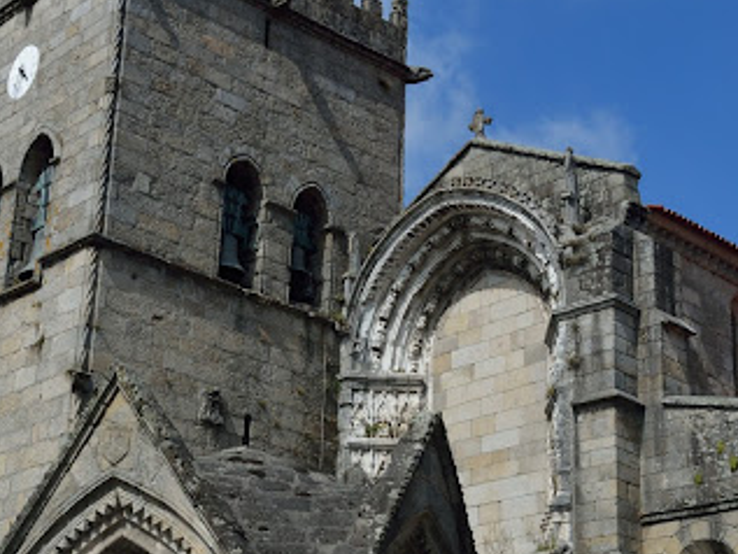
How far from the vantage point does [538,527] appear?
21.3 meters

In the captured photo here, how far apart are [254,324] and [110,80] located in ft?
14.0

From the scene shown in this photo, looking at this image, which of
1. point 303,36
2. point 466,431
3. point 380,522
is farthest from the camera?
point 303,36

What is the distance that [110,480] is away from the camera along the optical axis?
46.8 feet

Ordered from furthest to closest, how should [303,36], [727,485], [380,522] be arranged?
[303,36]
[727,485]
[380,522]

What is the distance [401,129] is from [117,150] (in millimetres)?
6517

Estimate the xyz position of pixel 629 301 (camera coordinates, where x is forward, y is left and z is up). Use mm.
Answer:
(21118, -3386, -316)

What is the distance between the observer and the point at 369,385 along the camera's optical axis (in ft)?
79.5

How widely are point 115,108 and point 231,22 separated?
3.14 m

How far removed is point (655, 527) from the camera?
2004 centimetres

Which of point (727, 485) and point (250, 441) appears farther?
point (250, 441)

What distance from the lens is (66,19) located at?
83.2ft

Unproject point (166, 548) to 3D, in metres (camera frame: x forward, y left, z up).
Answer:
(13.96, 1.76, -2.35)

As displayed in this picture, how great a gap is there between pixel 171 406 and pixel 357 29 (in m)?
8.48

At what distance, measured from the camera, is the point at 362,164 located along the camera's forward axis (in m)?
27.3

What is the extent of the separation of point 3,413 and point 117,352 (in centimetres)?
233

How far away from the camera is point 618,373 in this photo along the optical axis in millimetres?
20513

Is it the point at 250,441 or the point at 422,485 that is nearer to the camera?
the point at 422,485

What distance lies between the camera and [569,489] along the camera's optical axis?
67.5 feet

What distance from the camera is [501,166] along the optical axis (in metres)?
23.3

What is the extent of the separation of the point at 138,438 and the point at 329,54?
14216 millimetres

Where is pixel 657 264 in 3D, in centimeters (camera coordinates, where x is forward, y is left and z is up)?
(2130, -378, 17)

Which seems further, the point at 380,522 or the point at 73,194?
the point at 73,194
